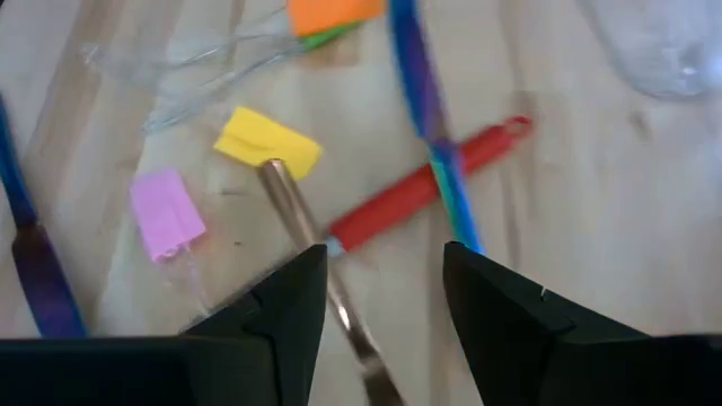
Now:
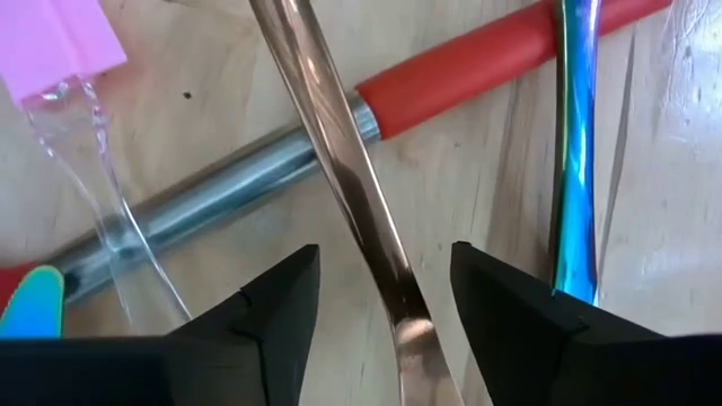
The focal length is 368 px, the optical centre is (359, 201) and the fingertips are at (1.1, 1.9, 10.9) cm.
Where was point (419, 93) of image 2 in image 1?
[365, 223]
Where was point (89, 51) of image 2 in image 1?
[187, 228]
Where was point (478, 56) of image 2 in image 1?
[398, 199]
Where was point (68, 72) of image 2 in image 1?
[177, 241]
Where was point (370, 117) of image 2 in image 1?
[338, 241]
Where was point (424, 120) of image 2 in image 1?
[373, 238]
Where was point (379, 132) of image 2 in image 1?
[345, 249]
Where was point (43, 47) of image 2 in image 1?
[167, 229]
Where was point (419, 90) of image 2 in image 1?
[365, 222]
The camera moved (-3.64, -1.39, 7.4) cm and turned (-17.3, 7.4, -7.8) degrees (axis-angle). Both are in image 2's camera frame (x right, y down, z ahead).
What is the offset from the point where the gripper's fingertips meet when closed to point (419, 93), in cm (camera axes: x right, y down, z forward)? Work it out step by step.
In image 1: (365, 223)
Lens distortion: small
Without the rotation = (365, 223) rotated by (17.3, -7.4, 7.8) degrees = (321, 107)
Parallax in x = 321 - 419 = -98 px
Pixels from centre = 321 - 359 = -38 px
Depth = (focal length * move right - pixels from centre * move ahead) / parallax = (368 * (-3.64) - (-38) * 7.4) / (-98) = (-1339.52 - (-281.2)) / (-98) = -1058.32 / (-98) = 10.8 cm
Right of the camera = (x - centre x) * depth / focal length = (419 - 359) * 10.8 / 368 = 1.8 cm
Down from the camera = (y - centre y) * depth / focal length = (93 - 201) * 10.8 / 368 = -3.2 cm
From the fingertips = (right, down, depth) - fingertips = (1.8, -3.2, 10.8) - (1.1, 1.9, 10.9) = (0.7, -5.1, -0.1) cm
Between the fingers? no
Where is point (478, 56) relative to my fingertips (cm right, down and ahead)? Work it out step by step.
In image 1: (398, 199)
Lens distortion: small
Without the rotation = (398, 199) rotated by (17.3, -7.4, 7.8) degrees = (359, 87)
Parallax in x = 359 - 478 = -119 px
Pixels from centre = 359 - 359 = 0 px
Depth = (focal length * move right - pixels from centre * move ahead) / parallax = (368 * (-3.64) - 0 * 7.4) / (-119) = (-1339.52 - 0) / (-119) = -1339.52 / (-119) = 11.3 cm
Right of the camera = (x - centre x) * depth / focal length = (478 - 359) * 11.3 / 368 = 3.7 cm
Down from the camera = (y - centre y) * depth / focal length = (56 - 201) * 11.3 / 368 = -4.5 cm
From the fingertips = (right, down, depth) - fingertips = (3.7, -4.5, 11.3) - (1.1, 1.9, 10.9) = (2.6, -6.4, 0.4) cm
Between the fingers? no
